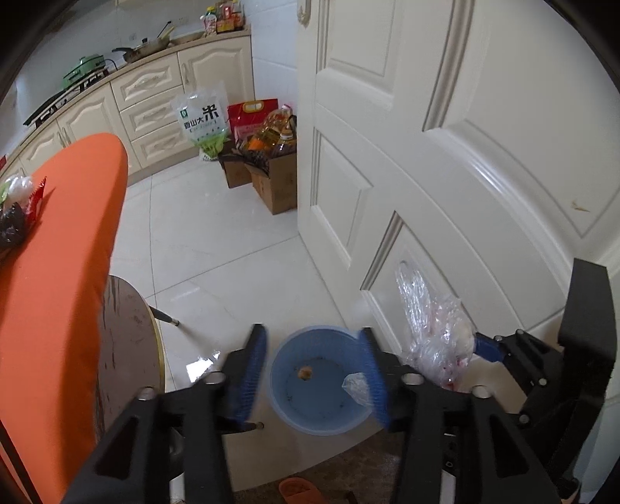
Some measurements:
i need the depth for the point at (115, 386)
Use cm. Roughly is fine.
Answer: roughly 25 cm
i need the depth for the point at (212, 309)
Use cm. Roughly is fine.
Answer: roughly 81 cm
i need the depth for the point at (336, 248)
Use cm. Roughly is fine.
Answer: roughly 71 cm
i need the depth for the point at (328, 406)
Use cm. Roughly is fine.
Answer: roughly 61 cm
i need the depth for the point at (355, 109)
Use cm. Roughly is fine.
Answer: roughly 38 cm
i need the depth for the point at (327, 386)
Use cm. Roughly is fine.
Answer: roughly 64 cm
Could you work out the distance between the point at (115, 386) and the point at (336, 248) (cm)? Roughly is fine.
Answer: roughly 64 cm
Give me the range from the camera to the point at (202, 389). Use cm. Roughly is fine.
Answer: roughly 7 cm
